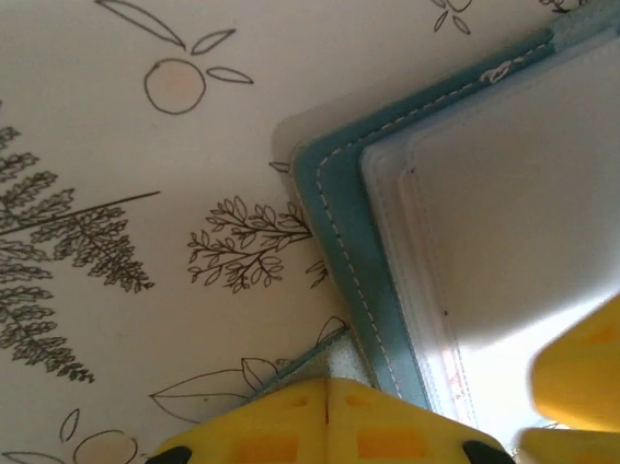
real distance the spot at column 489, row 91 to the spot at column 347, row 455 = 6.8 cm
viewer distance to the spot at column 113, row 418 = 7.7 cm
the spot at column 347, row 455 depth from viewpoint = 6.0 cm
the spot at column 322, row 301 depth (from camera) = 8.6 cm
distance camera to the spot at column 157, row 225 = 6.9 cm
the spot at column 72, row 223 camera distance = 6.4 cm
